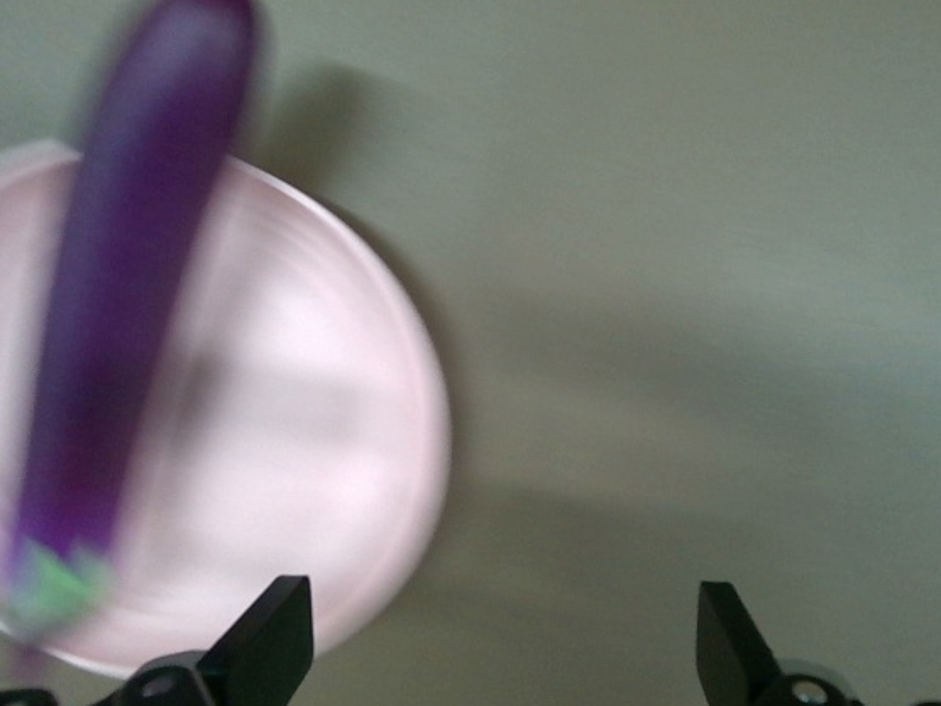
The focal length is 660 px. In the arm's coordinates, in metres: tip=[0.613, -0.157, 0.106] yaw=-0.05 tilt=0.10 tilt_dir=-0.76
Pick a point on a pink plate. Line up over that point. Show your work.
Pink plate: pixel (291, 456)
Going straight down, the gripper lands at: (501, 481)
Error right in the picture ≈ -0.081 m
Error up in the picture ≈ 0.016 m
Picture right, in the arm's axes = (cos(yaw), sin(yaw)) = (cos(-0.05), sin(-0.05)) = (0.999, -0.050)
Picture up, in the arm's axes = (-sin(yaw), cos(yaw)) = (0.050, 0.999)
Move = error right × picture right + error up × picture up = -0.081 × (0.999, -0.050) + 0.016 × (0.050, 0.999) = (-0.080, 0.020) m
Goal = tip + move = (0.613, -0.157) + (-0.080, 0.020) = (0.533, -0.137) m
Length of the move = √((-0.080)² + 0.020²) = 0.082 m
Lined up already (within 0.02 m)? 0.082 ≥ 0.02, so no
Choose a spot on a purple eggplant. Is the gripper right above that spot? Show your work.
Purple eggplant: pixel (163, 127)
Going straight down, the gripper lands at: (501, 481)
Error right in the picture ≈ -0.089 m
Error up in the picture ≈ 0.128 m
Picture right, in the arm's axes = (cos(yaw), sin(yaw)) = (cos(-0.05), sin(-0.05)) = (0.999, -0.050)
Picture up, in the arm's axes = (-sin(yaw), cos(yaw)) = (0.050, 0.999)
Move = error right × picture right + error up × picture up = -0.089 × (0.999, -0.050) + 0.128 × (0.050, 0.999) = (-0.083, 0.132) m
Goal = tip + move = (0.613, -0.157) + (-0.083, 0.132) = (0.530, -0.025) m
Length of the move = √((-0.083)² + 0.132²) = 0.156 m
Lined up (within 0.02 m)? 0.156 ≥ 0.02, so no
